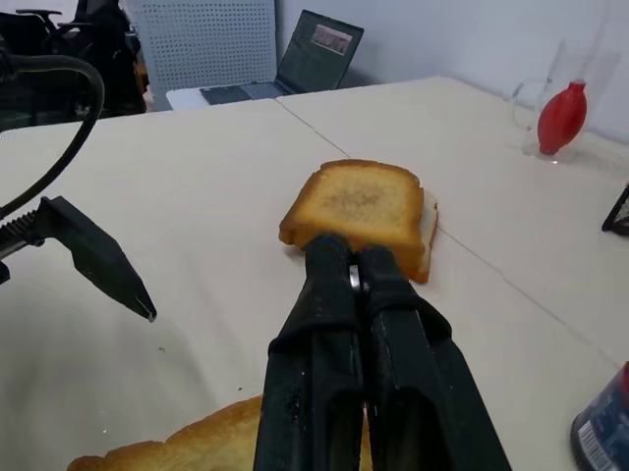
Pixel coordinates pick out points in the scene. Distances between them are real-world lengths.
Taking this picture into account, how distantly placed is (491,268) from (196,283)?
9.82 inches

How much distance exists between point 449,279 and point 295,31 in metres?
1.116

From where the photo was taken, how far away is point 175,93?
110.7 centimetres

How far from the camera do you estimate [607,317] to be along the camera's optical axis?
291 mm

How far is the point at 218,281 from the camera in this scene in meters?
0.303

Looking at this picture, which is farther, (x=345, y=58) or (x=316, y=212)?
(x=345, y=58)

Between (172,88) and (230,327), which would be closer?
(230,327)

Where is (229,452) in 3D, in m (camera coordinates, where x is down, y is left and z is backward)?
(0.103, 0.038, -0.181)

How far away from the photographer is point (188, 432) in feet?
0.616

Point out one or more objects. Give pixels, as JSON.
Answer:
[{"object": "white perforated panel", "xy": [201, 44]}]

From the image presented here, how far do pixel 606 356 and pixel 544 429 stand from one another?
0.086 metres

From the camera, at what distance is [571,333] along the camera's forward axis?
0.909 feet

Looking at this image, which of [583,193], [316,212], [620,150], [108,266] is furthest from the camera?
[620,150]

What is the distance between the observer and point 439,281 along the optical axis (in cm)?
31.7

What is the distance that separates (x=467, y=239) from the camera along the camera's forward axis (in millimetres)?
364

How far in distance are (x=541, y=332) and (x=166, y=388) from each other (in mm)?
258

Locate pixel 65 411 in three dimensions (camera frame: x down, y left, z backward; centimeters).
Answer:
(9.9, 13.7, -21.4)

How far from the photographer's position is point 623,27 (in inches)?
21.18
